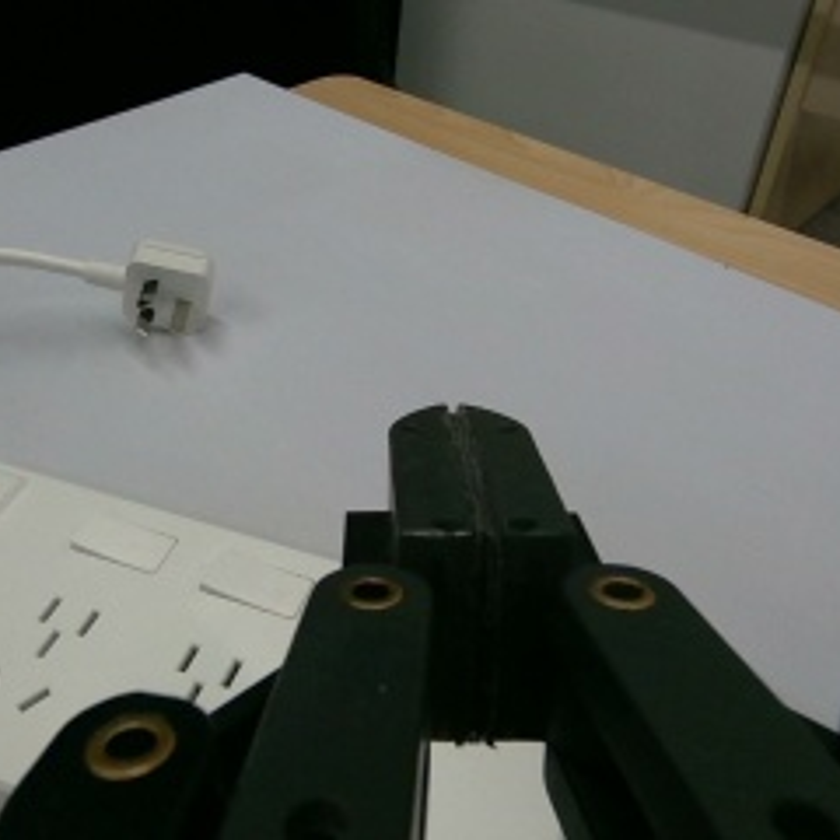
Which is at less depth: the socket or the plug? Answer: Between the socket and the plug, the one more in the foreground is the socket.
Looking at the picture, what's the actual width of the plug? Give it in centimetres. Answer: The real width of the plug is roughly 3.7 centimeters.
